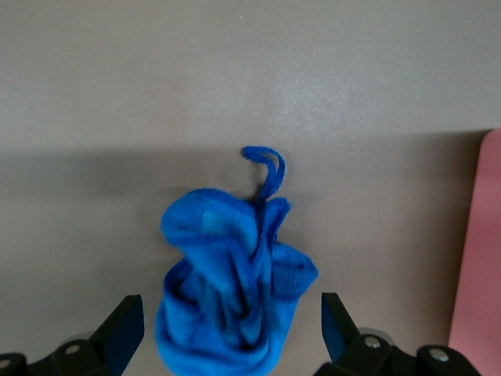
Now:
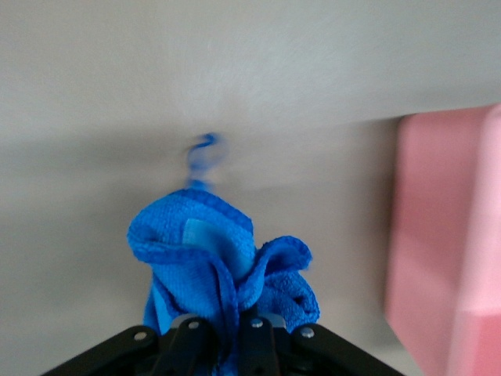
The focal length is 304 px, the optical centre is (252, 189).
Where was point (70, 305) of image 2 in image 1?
[22, 342]
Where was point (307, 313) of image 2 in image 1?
moved
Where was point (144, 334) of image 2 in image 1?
on the gripper
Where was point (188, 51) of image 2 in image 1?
[213, 17]
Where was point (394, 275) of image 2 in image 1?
[460, 340]
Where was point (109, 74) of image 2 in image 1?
[109, 37]
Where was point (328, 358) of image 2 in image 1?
on the gripper
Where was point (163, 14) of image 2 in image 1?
out of view
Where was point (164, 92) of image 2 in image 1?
[178, 67]
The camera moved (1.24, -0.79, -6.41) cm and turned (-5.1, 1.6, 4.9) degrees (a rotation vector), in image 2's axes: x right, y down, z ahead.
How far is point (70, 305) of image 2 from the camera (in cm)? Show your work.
In image 1: (22, 342)
Lens distortion: small
With the camera's turn undone = (22, 342) rotated by (5.1, -1.6, -4.9) degrees = (31, 331)
Parallax in x = 31 − 70 = -39 px
Pixels from centre = 31 − 252 = -221 px
Depth = (focal length × move right − pixels from centre × move ahead) / parallax = (304 × 1.24 − (-221) × (-6.41)) / (-39) = (376.96 − 1416.61) / (-39) = -1039.65 / (-39) = 26.7 cm
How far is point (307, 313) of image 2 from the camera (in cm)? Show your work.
In image 1: it moved, so can't triangulate
Depth ≈ 15.9 cm
